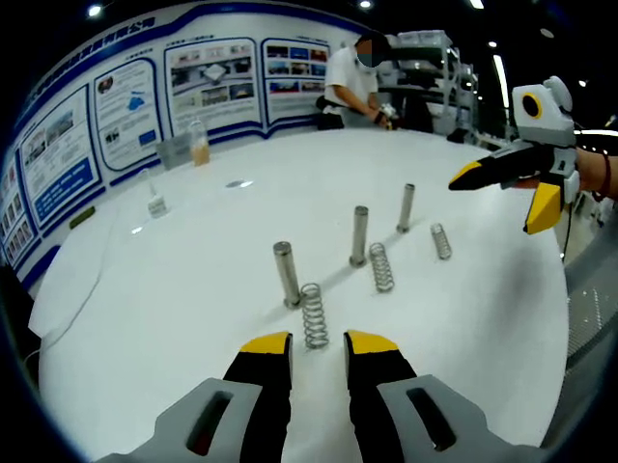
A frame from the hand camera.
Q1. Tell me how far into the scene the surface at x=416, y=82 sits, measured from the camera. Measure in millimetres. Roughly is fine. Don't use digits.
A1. One thousand five hundred forty-eight millimetres

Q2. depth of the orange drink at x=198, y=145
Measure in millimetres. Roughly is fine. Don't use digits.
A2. Six hundred thirteen millimetres

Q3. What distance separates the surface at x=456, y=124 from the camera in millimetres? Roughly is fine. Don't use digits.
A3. One thousand six hundred fifty-one millimetres

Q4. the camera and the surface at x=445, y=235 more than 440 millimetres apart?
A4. No

